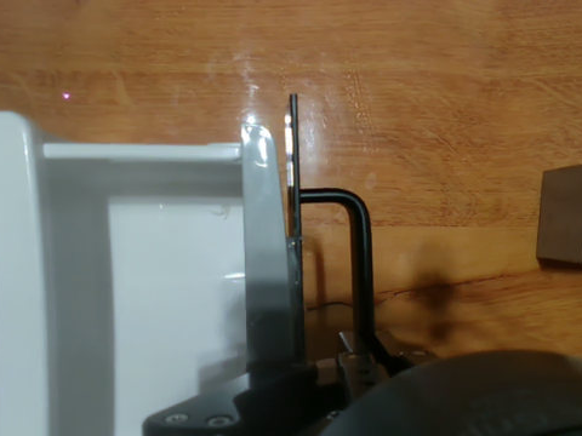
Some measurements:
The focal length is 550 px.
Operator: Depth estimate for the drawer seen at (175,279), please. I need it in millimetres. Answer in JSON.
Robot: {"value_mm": 260}
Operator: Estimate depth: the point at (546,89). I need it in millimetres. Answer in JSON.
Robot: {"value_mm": 377}
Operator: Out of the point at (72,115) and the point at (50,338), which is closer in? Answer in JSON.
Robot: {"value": "point at (50,338)"}
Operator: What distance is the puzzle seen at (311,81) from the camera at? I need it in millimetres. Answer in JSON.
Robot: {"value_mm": null}
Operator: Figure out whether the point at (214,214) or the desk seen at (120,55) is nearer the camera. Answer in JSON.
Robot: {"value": "point at (214,214)"}
